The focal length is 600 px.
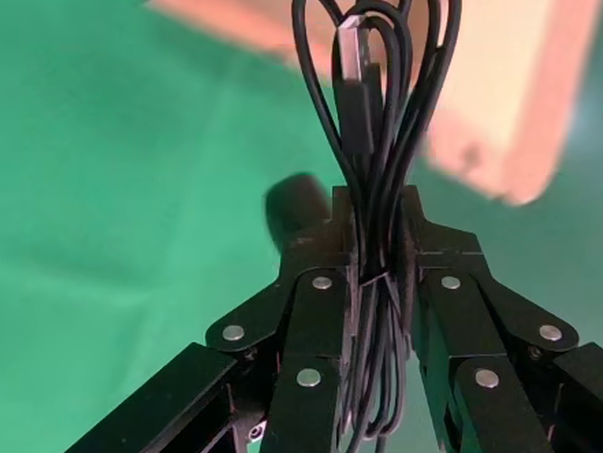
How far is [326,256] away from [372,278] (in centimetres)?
2.2

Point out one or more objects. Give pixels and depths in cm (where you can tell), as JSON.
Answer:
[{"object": "box", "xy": [524, 75], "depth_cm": 49.1}, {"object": "dark blob", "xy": [293, 210]}]

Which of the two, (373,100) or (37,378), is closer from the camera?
(373,100)

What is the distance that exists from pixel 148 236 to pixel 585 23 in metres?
0.420

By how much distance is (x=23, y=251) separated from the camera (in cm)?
35.3

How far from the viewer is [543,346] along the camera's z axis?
0.095 metres

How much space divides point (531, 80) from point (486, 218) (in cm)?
12.5

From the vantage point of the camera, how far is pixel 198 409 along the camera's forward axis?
0.290 feet

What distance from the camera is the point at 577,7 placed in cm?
50.6

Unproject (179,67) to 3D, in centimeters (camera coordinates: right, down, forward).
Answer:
(-7.5, -9.9, 37.3)

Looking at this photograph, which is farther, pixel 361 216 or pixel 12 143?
pixel 12 143

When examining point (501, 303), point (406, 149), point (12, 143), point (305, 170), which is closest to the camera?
point (501, 303)

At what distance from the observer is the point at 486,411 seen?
0.081 metres

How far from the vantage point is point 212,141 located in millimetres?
390

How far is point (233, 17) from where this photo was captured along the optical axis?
376mm

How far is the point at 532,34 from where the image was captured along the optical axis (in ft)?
1.596

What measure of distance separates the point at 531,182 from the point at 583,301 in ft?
0.511

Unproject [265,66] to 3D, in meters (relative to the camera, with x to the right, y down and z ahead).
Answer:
(-0.023, -0.107, 0.397)
